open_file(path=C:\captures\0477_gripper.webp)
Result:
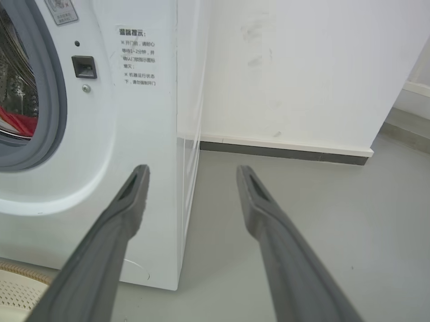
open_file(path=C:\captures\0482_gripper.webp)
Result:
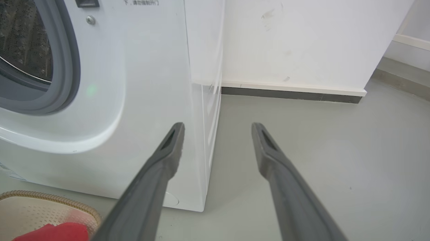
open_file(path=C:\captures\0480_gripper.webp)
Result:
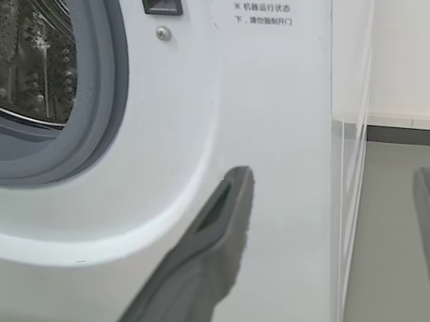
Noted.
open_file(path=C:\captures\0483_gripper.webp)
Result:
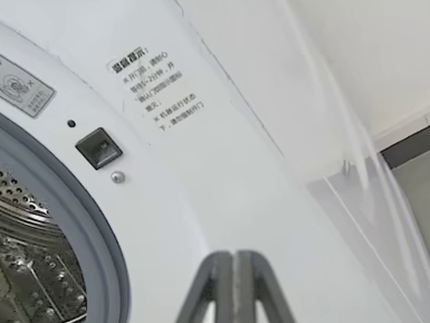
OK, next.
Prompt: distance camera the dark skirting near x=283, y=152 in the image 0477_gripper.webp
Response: 93.3cm

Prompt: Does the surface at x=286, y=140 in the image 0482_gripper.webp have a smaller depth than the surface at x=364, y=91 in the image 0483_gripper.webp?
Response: Yep

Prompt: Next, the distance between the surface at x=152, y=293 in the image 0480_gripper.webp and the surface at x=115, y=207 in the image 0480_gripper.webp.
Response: 31.1cm

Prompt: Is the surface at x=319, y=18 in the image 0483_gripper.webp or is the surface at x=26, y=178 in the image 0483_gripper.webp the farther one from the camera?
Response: The surface at x=319, y=18 in the image 0483_gripper.webp

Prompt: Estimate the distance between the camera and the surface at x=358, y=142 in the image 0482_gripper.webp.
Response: 64.1cm

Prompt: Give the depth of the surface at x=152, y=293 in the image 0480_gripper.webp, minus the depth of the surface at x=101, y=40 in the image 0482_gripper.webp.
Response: -10.0cm

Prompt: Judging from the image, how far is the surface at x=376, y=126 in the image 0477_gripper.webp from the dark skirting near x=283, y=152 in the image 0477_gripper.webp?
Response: 32.7cm

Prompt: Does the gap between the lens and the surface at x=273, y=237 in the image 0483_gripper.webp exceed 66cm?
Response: Nope

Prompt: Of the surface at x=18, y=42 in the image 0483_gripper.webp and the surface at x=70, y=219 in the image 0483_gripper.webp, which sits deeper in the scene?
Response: The surface at x=70, y=219 in the image 0483_gripper.webp

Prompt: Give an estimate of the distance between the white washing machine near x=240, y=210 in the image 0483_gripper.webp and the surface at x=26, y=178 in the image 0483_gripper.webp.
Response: 14.2cm

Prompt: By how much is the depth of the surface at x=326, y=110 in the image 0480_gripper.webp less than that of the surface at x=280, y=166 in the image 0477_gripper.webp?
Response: 68.9cm

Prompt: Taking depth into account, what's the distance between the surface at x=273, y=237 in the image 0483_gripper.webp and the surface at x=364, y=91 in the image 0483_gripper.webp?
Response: 63.6cm

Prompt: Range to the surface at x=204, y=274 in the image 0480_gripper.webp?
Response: 8.3cm

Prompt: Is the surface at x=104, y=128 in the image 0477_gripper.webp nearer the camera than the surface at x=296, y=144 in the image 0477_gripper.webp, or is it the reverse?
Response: The surface at x=104, y=128 in the image 0477_gripper.webp

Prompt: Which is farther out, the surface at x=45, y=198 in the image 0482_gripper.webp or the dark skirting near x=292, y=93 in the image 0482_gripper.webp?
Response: The dark skirting near x=292, y=93 in the image 0482_gripper.webp

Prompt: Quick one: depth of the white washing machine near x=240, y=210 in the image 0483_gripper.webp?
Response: 34.5cm

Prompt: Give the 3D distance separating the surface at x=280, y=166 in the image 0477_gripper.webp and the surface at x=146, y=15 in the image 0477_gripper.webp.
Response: 81.9cm

